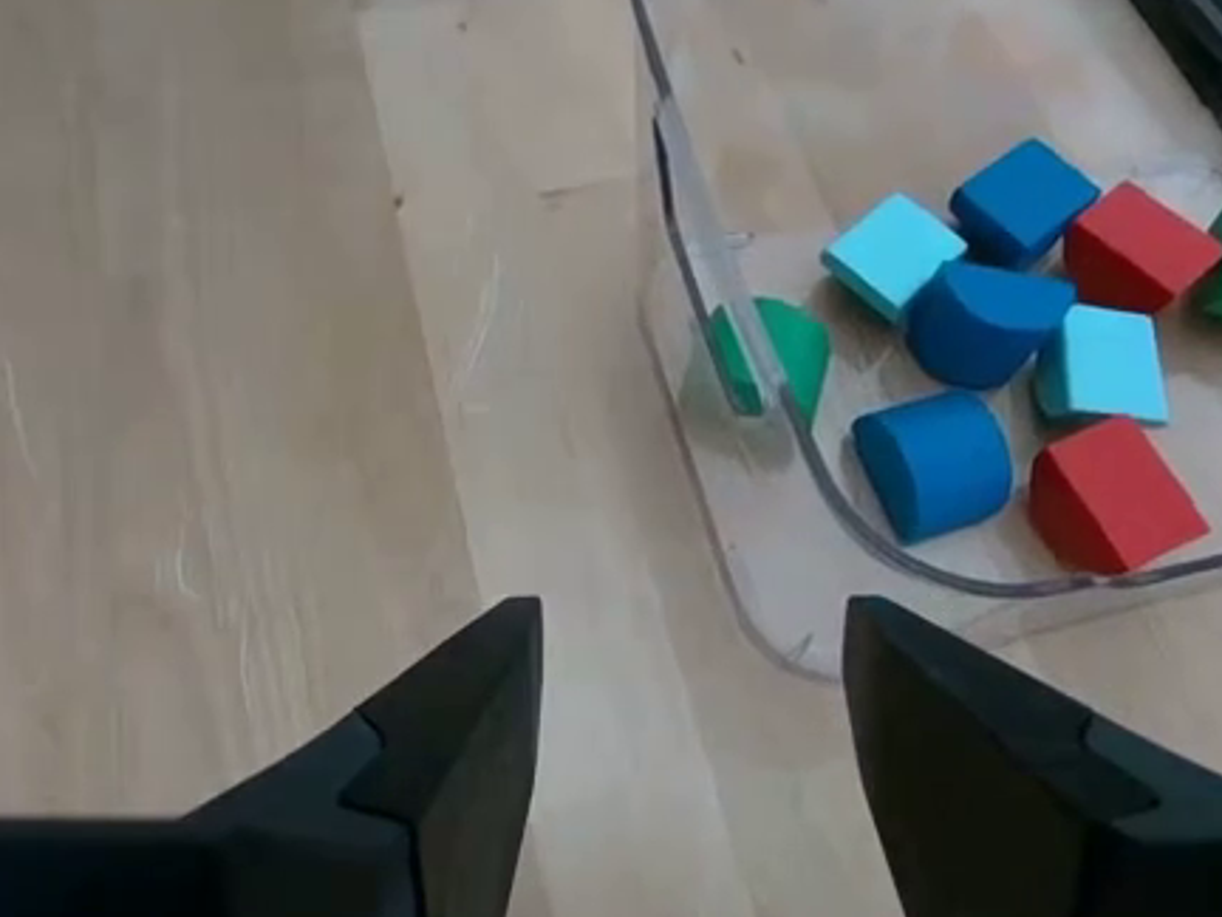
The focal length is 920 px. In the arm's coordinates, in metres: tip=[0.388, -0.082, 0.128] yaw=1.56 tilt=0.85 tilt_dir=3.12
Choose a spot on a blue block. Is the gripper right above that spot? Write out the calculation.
Blue block: at (932, 451)
Going straight down, the gripper lands at: (644, 807)
Offset right in the image ~ 0.077 m
Offset up in the image ~ 0.088 m
Image right, in the arm's axes = (cos(yaw), sin(yaw)) = (cos(1.56), sin(1.56)) = (0.011, 1.000)
Image up, in the arm's axes = (-sin(yaw), cos(yaw)) = (-1.000, 0.011)
Move = offset right * image right + offset up * image up = 0.077 * (0.011, 1.000) + 0.088 * (-1.000, 0.011) = (-0.087, 0.078) m
Goal = tip + move = (0.388, -0.082) + (-0.087, 0.078) = (0.301, -0.004) m
Length of the move = sqrt((-0.087)**2 + 0.078**2) = 0.117 m
Lined up (within 0.02 m)? 0.117 >= 0.02, so no
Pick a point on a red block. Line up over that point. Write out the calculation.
Red block: at (1115, 516)
Going straight down, the gripper lands at: (644, 807)
Offset right in the image ~ 0.123 m
Offset up in the image ~ 0.069 m
Image right, in the arm's axes = (cos(yaw), sin(yaw)) = (cos(1.56), sin(1.56)) = (0.011, 1.000)
Image up, in the arm's axes = (-sin(yaw), cos(yaw)) = (-1.000, 0.011)
Move = offset right * image right + offset up * image up = 0.123 * (0.011, 1.000) + 0.069 * (-1.000, 0.011) = (-0.068, 0.124) m
Goal = tip + move = (0.388, -0.082) + (-0.068, 0.124) = (0.320, 0.042) m
Length of the move = sqrt((-0.068)**2 + 0.124**2) = 0.141 m
Lined up to begin with (within 0.02 m)? 0.141 >= 0.02, so no
